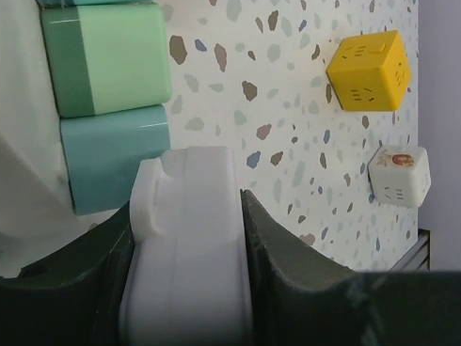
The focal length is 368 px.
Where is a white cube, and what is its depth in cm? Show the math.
Location: (399, 175)
Opposite edges: (369, 176), (430, 176)
Size in pixels = 430 − 369 = 61 px
Real size ≈ 7.4 cm
Distance = focal length × real size / size in pixels = 368 × 7.4 / 61 = 44.6 cm
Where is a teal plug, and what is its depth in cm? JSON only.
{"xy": [113, 166], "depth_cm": 14.5}
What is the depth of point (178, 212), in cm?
10.3
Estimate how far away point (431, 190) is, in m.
0.63
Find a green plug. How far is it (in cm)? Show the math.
Location: (109, 62)
Opposite edges: (100, 4), (112, 112)
Size in pixels = √((112 − 100)² + (112 − 4)²) = 109 px
Real size ≈ 4.0 cm
Distance = focal length × real size / size in pixels = 368 × 4.0 / 109 = 13.5 cm
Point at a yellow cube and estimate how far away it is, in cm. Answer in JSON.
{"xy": [369, 71], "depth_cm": 35.2}
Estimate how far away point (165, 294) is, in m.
0.08
